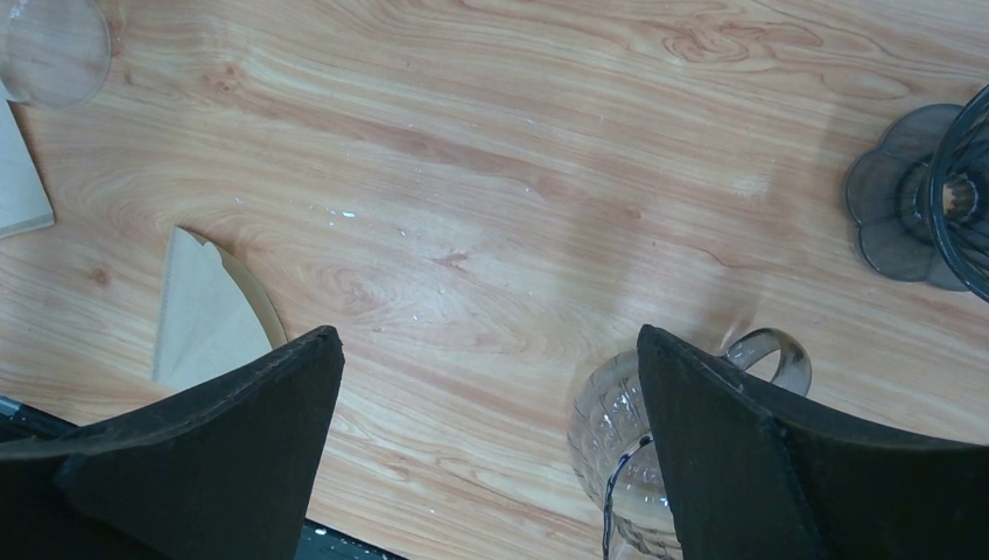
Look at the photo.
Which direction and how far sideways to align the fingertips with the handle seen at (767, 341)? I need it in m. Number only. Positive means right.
0.146

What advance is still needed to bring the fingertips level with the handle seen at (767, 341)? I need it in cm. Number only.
5.4

